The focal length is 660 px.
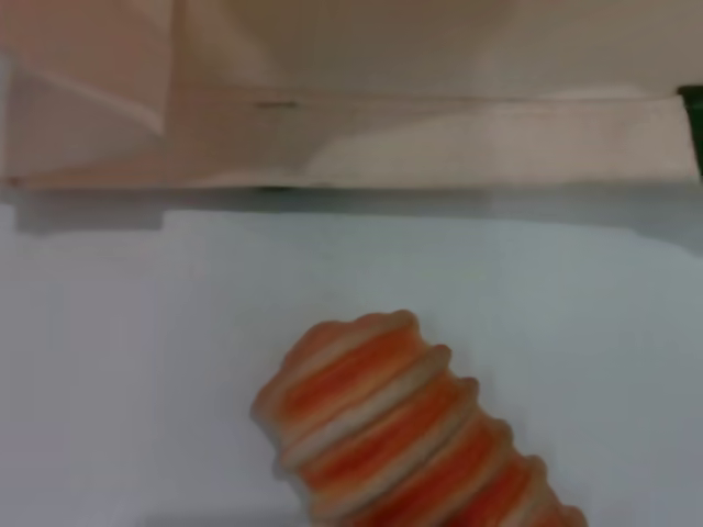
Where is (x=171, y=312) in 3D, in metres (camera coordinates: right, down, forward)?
(-0.058, 0.015, 0.208)

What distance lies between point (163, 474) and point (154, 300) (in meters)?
0.053

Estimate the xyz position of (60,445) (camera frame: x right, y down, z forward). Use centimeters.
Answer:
(-8.8, 5.3, 19.8)

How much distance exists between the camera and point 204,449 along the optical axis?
0.206 meters

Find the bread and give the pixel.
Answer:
[406,428]

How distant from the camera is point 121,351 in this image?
20.4 cm

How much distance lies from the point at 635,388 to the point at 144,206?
17.4cm

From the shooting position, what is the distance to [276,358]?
0.695 ft

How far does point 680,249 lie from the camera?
0.240 m

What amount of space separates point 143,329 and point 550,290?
5.31 inches

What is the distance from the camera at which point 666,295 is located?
9.33 inches

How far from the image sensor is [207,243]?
0.212m

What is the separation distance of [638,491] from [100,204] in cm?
19.9

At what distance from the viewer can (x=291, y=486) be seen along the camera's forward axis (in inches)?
8.27

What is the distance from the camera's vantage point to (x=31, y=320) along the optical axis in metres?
0.200
